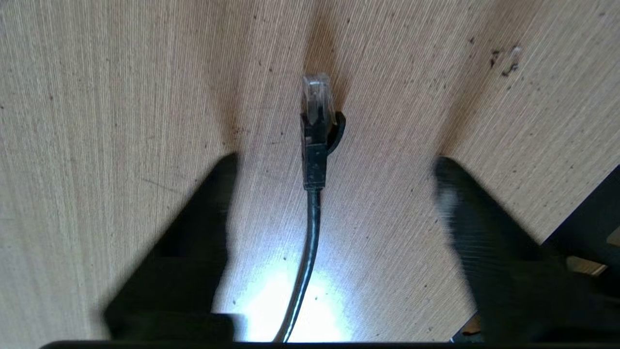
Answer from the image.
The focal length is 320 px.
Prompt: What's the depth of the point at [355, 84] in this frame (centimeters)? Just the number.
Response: 10.9

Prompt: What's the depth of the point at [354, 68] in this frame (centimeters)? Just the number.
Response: 10.6

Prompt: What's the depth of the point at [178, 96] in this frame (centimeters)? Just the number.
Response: 11.7

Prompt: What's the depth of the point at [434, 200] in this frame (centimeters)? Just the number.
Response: 13.5

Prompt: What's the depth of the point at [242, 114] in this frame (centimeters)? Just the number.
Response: 11.9

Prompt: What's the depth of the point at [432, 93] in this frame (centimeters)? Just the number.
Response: 11.0

